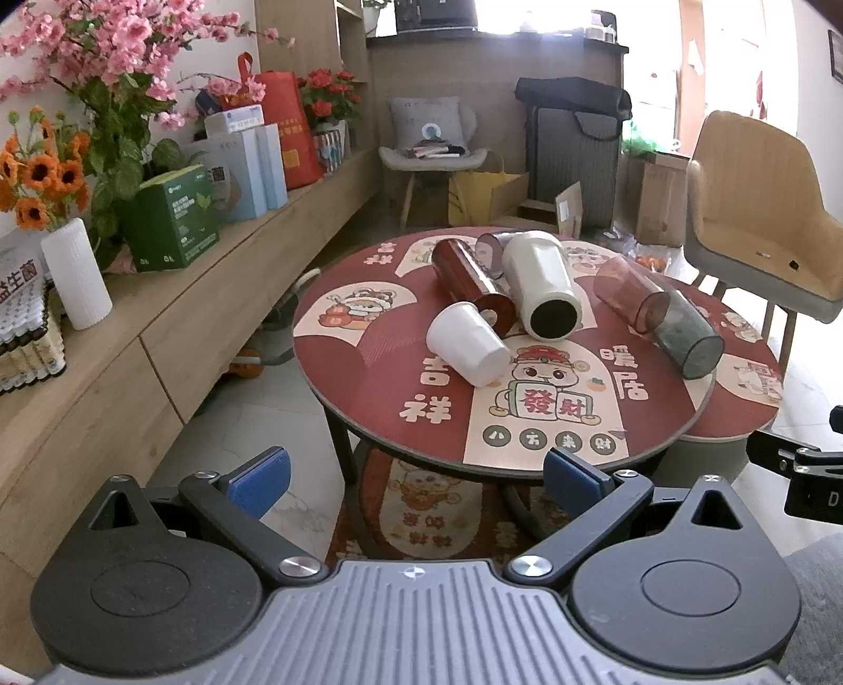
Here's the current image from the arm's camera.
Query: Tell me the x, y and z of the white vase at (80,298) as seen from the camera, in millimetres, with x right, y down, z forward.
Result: [-585, -104, 496]
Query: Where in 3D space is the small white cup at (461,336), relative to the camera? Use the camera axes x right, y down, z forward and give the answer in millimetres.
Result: [42, -19, 358]
